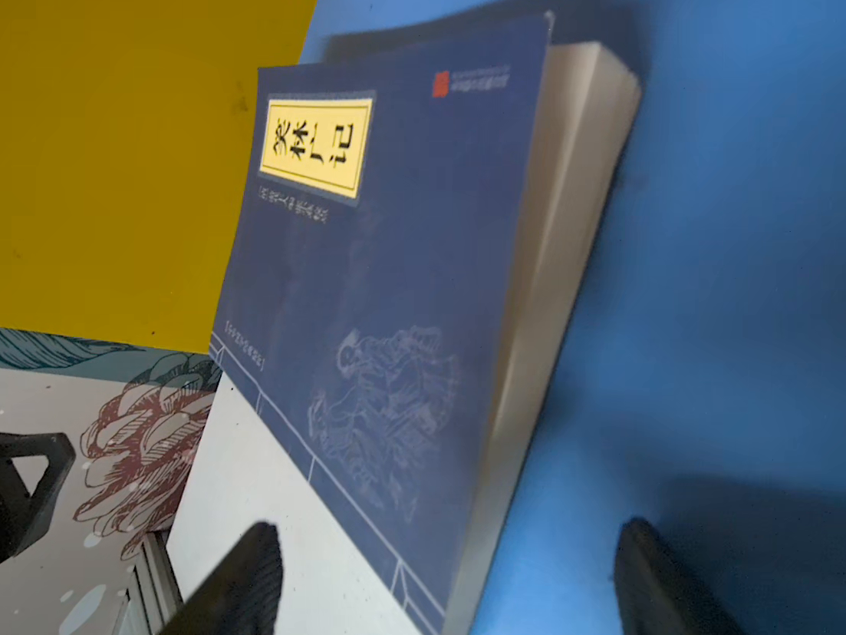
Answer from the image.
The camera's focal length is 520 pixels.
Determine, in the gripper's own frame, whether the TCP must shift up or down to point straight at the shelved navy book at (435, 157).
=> up
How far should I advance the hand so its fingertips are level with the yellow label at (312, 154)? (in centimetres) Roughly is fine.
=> 12
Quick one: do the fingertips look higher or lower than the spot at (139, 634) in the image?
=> higher
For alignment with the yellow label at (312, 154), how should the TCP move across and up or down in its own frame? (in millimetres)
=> left 47 and up 33
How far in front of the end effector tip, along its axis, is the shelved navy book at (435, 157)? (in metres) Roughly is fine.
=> 0.06
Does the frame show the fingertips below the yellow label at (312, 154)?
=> yes
